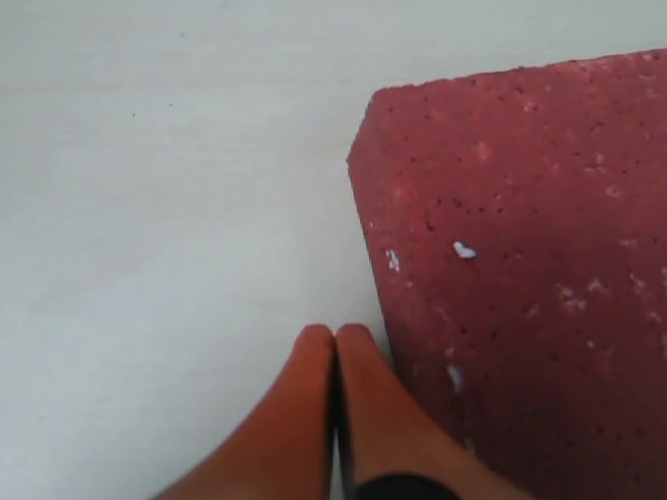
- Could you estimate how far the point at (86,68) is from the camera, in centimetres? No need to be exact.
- About 16 centimetres from the camera.
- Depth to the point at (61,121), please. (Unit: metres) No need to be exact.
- Depth: 0.16 metres.
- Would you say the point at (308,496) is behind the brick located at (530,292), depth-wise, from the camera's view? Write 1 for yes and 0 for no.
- 0
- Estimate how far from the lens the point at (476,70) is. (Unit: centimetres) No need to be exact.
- I'd say 18 centimetres.
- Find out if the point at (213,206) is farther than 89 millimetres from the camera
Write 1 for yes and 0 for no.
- 1
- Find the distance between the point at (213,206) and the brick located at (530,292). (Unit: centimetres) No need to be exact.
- Around 9 centimetres, point to point.
